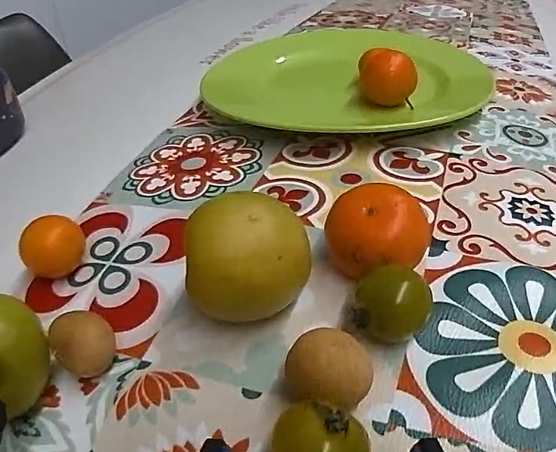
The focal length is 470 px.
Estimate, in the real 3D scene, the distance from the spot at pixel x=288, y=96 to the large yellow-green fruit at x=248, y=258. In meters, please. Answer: 0.216 m
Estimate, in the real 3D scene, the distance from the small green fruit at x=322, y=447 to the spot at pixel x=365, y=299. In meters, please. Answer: 0.060 m
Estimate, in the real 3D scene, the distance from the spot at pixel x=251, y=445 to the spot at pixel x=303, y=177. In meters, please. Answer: 0.158 m
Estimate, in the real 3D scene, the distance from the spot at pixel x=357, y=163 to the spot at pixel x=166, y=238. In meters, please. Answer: 0.116 m
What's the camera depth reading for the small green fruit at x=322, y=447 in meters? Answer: 0.117 m
